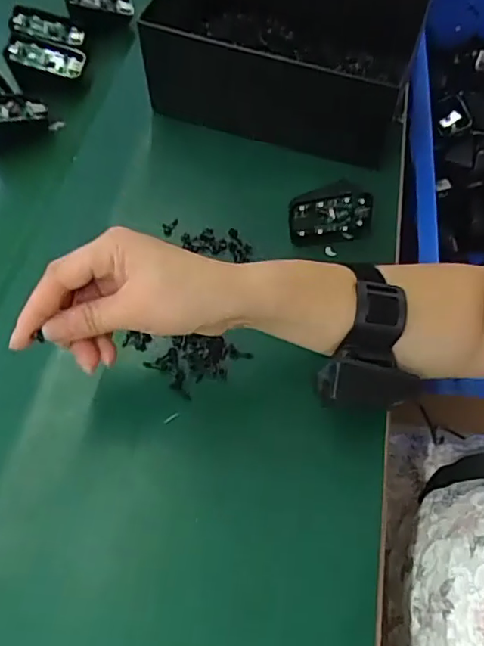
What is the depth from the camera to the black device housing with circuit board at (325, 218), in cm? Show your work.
Edge pixels: (288, 221), (372, 212)
Actual span across the line of sight ≈ 7.1 cm
Span in pixels = √((372 - 288)² + (221 - 212)²) = 84 px
Focal length ≈ 550 px
Depth = focal length · actual span / span in pixels = 550 · 7.1 / 84 = 46.5 cm
